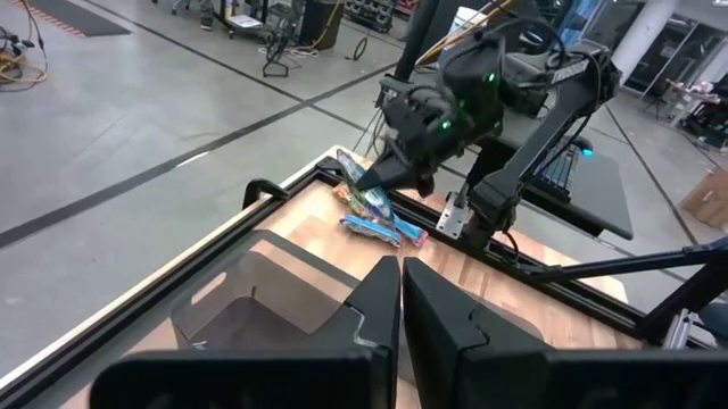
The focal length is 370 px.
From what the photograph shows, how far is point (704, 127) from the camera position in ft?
17.39

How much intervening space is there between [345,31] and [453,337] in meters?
6.11

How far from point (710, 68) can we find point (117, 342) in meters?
7.19

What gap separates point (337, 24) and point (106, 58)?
2.68 m

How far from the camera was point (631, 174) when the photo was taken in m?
3.98

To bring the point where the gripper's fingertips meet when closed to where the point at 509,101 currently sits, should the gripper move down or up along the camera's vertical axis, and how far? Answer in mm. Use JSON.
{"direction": "up", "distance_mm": 149}

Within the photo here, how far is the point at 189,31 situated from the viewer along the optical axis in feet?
12.64

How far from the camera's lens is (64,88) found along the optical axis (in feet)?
7.79

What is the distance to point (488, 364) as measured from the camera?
0.05 meters

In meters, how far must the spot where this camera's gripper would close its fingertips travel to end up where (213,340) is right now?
0.43

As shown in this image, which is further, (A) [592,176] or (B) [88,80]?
(B) [88,80]

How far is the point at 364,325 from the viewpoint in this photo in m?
0.07

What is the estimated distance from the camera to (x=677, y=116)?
18.108 ft

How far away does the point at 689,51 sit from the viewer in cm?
519.5

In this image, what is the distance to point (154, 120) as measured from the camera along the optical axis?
93.45 inches

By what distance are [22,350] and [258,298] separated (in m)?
1.15

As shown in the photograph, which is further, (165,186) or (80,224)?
(165,186)

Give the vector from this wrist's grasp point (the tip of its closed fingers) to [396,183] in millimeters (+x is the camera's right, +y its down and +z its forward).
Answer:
(27, -50, 364)

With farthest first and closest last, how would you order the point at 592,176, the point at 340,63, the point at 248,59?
the point at 340,63 → the point at 248,59 → the point at 592,176

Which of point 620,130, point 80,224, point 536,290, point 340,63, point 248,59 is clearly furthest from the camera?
point 620,130

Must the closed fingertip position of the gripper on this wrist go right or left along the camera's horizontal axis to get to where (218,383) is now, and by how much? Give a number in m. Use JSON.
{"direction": "left", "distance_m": 0.025}

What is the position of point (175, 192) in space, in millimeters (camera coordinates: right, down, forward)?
(-993, -80, 1903)

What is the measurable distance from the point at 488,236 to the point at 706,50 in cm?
660.9

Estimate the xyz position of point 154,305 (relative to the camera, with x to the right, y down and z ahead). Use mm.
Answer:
(-275, 126, 473)

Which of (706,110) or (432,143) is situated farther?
(706,110)

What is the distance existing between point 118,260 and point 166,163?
2.498 ft

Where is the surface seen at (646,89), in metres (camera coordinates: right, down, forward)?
(4.310, -1.832, 5.615)
